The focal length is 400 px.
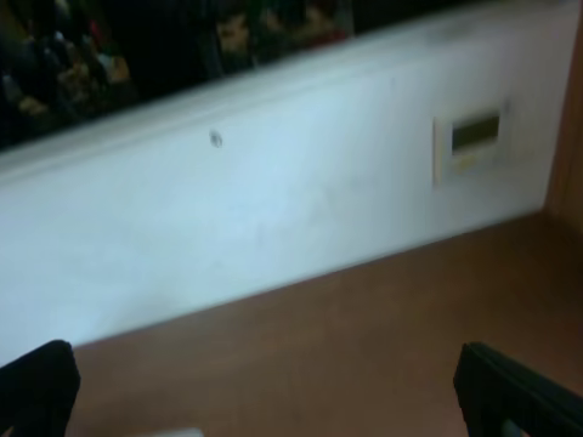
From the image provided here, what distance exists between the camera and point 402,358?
61.6 cm

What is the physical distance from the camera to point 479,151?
687mm

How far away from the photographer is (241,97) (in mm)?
556

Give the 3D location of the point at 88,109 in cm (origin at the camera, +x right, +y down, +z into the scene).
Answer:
(-32.9, -17.6, 61.1)

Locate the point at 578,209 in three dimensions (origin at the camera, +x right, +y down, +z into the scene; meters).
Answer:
(0.511, -0.016, 0.736)

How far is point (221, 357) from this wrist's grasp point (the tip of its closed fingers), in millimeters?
628

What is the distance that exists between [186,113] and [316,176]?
23.0cm

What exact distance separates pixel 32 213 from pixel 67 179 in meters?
0.087

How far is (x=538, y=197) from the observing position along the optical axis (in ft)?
2.581

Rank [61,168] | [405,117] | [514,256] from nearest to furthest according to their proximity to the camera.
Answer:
[61,168], [405,117], [514,256]

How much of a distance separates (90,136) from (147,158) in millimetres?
85

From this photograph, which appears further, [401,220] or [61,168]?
[401,220]

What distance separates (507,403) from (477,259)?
2.394 feet

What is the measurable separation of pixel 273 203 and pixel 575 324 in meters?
0.488

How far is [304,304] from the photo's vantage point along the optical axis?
0.737m

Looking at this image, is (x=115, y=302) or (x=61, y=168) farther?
(x=115, y=302)

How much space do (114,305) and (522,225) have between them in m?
0.797

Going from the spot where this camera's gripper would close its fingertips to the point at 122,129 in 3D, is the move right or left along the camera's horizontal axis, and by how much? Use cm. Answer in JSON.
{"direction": "left", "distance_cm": 23.6}

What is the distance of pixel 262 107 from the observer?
56.8cm

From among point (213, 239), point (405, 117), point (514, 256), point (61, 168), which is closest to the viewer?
point (61, 168)

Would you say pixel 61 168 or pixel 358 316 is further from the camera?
pixel 358 316

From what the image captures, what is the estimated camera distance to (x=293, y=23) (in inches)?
24.33

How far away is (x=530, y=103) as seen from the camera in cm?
65.9

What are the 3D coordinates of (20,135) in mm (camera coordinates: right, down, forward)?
(-441, -135, 606)

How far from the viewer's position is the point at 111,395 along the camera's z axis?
65.5cm

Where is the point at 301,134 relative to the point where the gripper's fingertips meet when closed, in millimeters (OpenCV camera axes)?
(22, -163, 510)

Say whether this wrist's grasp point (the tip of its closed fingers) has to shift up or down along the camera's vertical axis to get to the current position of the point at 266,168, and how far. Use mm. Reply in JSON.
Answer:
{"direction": "up", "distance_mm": 114}
